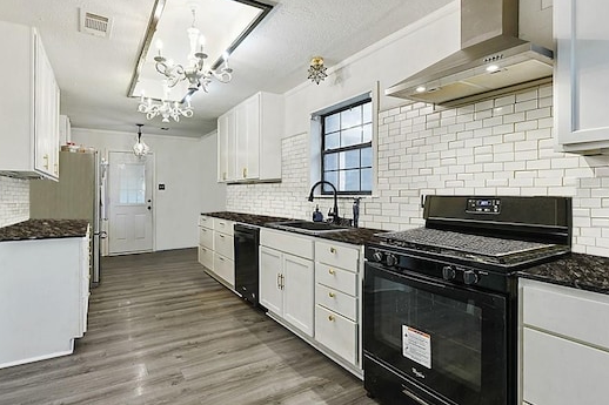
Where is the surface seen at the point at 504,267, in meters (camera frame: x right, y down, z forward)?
(0.75, 0.25, 1.36)

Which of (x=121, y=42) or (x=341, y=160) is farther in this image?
(x=341, y=160)

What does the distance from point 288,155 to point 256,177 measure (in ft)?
1.69

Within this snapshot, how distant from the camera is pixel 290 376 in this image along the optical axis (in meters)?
2.17

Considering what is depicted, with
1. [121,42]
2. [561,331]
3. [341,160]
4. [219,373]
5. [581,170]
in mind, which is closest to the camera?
[561,331]

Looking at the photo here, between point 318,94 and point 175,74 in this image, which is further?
point 318,94

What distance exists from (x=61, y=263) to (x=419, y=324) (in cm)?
239

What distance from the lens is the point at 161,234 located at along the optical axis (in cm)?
679

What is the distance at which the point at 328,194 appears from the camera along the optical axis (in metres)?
3.49

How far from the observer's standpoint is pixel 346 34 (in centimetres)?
270

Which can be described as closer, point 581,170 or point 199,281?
point 581,170

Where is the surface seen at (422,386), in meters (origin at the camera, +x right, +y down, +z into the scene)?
(0.55, 0.87, 1.66)

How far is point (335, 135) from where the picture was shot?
360cm

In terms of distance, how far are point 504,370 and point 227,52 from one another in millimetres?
2774

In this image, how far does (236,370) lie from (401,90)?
6.66ft

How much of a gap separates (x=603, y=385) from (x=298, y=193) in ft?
10.0

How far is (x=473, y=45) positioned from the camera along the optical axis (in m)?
1.99

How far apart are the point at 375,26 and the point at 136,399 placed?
2.92m

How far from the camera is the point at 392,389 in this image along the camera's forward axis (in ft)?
5.93

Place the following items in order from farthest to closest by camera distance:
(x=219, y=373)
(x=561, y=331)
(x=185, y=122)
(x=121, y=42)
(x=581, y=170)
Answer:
(x=185, y=122) > (x=121, y=42) > (x=219, y=373) > (x=581, y=170) > (x=561, y=331)

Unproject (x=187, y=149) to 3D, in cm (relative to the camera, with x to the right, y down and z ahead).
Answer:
(-253, -114, 710)

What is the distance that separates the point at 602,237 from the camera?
5.49 ft

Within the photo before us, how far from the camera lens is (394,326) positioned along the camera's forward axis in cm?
181
